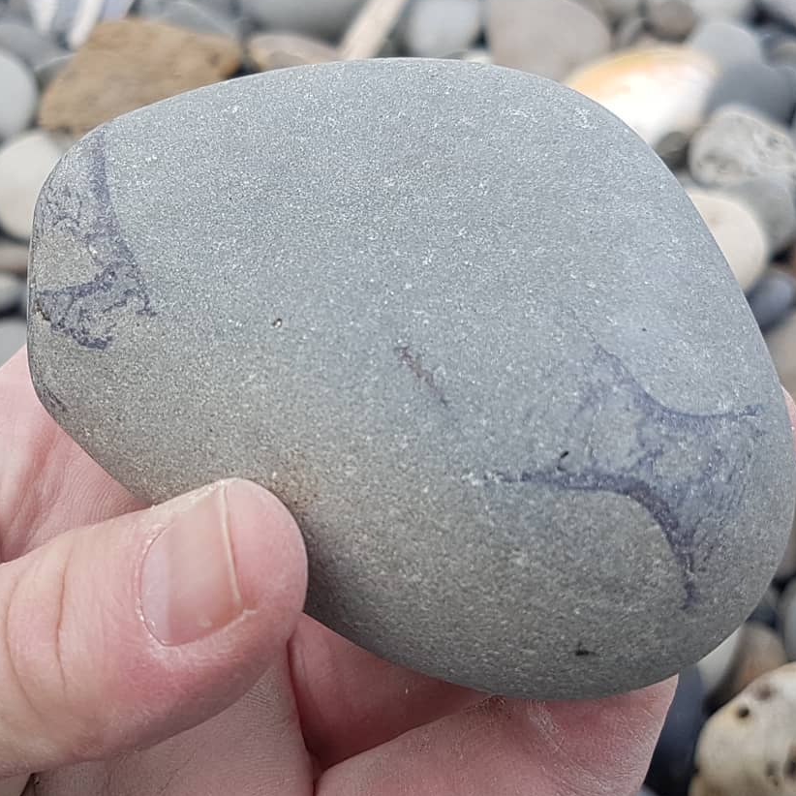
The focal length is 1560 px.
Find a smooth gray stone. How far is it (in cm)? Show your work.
Pixel: (425, 362)
Endpoints: (65, 159), (776, 556)
Apparent size = sqrt((776 - 65)^2 + (556 - 159)^2) = 814 px
Physical size ≈ 9.9 cm
Distance from the camera = focal length * physical size / apparent size = 1560 * 9.9 / 814 = 19.0 cm
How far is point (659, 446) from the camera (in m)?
0.182
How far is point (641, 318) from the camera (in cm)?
18.6
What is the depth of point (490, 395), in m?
0.183
